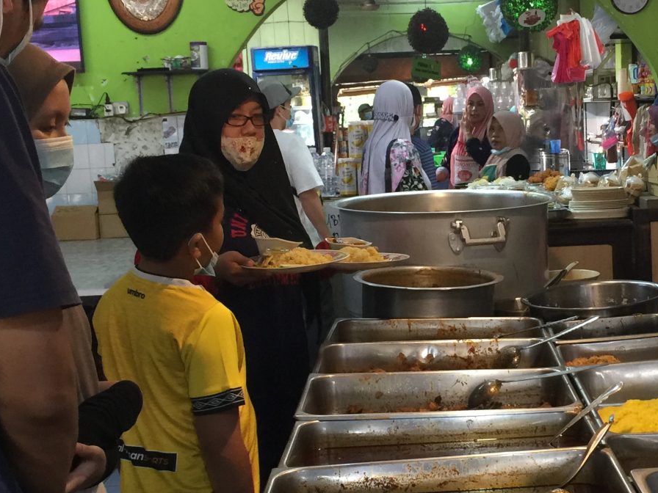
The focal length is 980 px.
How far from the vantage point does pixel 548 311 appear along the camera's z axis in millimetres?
3115

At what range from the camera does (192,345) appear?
2295mm

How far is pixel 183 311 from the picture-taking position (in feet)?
7.64

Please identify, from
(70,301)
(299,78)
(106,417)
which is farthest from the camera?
(299,78)

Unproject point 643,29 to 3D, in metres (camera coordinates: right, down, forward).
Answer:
(2.49, -1.73, 7.53)

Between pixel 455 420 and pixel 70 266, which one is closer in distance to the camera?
pixel 455 420

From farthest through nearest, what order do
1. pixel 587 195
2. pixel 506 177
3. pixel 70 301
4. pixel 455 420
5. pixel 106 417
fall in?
pixel 506 177
pixel 587 195
pixel 455 420
pixel 106 417
pixel 70 301

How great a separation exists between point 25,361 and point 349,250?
7.36 feet

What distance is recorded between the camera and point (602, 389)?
2.62m

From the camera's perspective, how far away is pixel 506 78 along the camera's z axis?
1295 centimetres

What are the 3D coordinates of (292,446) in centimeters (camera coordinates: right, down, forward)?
(-8, 46, 229)

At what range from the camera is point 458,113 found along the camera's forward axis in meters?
13.1

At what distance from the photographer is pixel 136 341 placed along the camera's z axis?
2382mm

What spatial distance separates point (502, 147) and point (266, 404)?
469 centimetres

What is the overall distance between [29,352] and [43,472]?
0.53 feet

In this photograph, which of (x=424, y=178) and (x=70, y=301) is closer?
(x=70, y=301)

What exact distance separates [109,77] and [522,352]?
239 inches

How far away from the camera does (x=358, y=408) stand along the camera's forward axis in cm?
269

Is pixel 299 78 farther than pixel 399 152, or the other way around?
pixel 299 78

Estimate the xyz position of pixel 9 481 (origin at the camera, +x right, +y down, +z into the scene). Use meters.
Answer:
(-0.35, 0.27, 1.17)

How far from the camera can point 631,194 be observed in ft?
16.6

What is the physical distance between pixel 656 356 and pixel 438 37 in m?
7.48

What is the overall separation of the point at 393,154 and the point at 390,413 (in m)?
4.64
